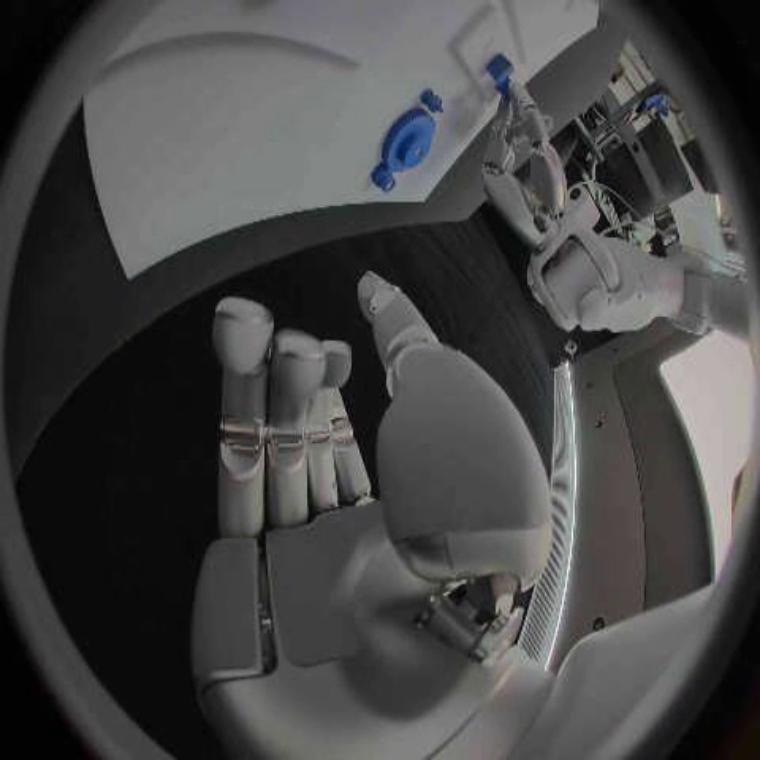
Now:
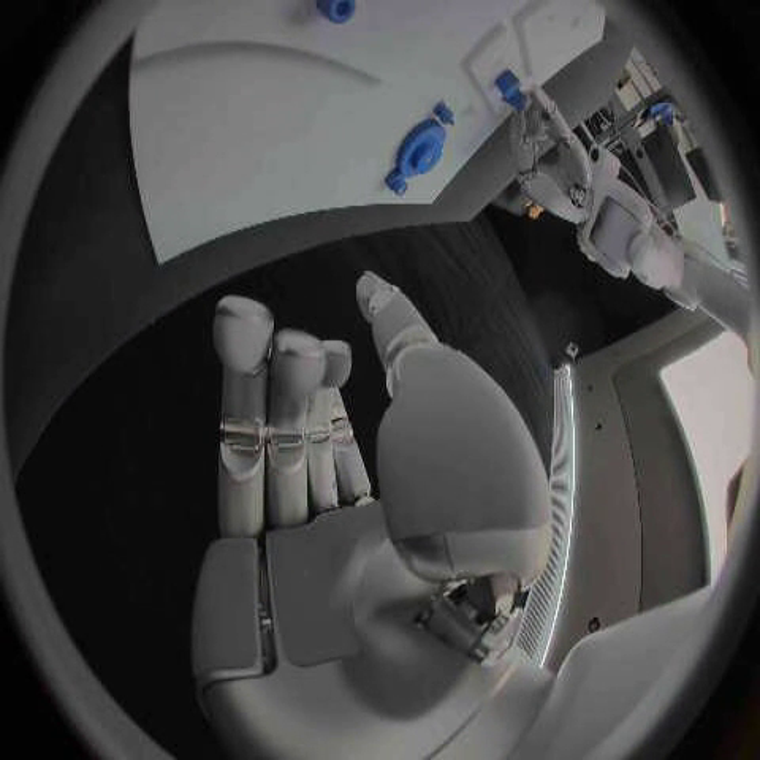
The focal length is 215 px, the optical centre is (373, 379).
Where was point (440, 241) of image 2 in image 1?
[436, 242]
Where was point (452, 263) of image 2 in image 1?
[448, 264]
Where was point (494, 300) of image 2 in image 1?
[492, 299]
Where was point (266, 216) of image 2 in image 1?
[244, 217]
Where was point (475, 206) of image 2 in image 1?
[470, 205]
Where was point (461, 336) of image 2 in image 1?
[460, 336]
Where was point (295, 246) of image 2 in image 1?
[278, 248]
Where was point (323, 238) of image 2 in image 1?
[309, 239]
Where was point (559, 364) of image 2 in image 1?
[558, 363]
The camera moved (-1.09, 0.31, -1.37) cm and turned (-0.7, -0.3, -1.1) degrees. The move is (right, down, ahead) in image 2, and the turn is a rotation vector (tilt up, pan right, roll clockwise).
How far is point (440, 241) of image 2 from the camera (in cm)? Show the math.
Same point in image 1: (436, 242)
Lens distortion: too large to triangulate
Depth by eye: about 111.7 cm
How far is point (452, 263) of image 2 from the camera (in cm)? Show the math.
Same point in image 1: (448, 264)
Lens distortion: too large to triangulate
Depth by eye: about 114.2 cm
